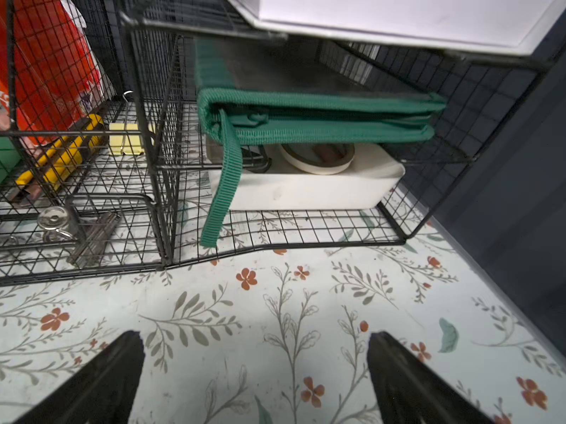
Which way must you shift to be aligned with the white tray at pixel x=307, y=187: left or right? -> Right
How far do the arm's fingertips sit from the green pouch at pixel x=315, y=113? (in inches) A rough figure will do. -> 5 in
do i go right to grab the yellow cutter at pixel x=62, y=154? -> Nope
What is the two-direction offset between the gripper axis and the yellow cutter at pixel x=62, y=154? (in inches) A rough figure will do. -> Left by 8 in, up by 1 in
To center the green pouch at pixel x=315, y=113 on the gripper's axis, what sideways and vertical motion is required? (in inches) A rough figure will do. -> Right by 1 in, up by 3 in
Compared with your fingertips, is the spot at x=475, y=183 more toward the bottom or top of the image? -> Top
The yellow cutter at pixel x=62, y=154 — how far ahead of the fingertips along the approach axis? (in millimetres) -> 169 mm
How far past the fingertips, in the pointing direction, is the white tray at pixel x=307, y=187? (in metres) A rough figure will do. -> 0.13 m
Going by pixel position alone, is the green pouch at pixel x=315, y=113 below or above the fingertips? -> Above
